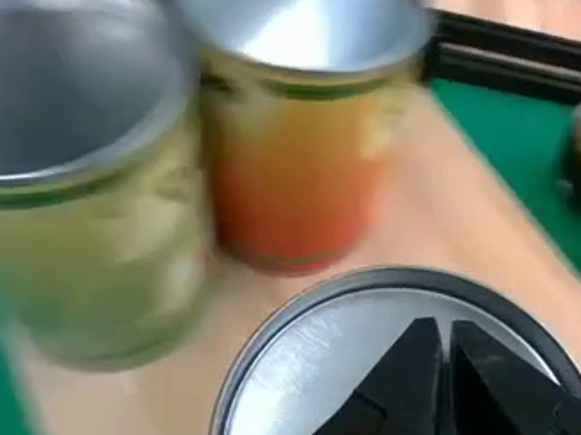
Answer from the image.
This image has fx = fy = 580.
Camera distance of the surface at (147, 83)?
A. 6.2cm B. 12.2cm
B
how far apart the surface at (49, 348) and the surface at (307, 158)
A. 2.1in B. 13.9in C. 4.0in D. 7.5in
C
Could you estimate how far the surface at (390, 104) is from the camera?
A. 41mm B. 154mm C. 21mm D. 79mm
B
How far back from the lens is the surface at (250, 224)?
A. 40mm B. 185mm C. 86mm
B
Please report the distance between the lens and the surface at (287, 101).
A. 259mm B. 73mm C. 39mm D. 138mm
D
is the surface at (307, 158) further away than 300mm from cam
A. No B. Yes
A
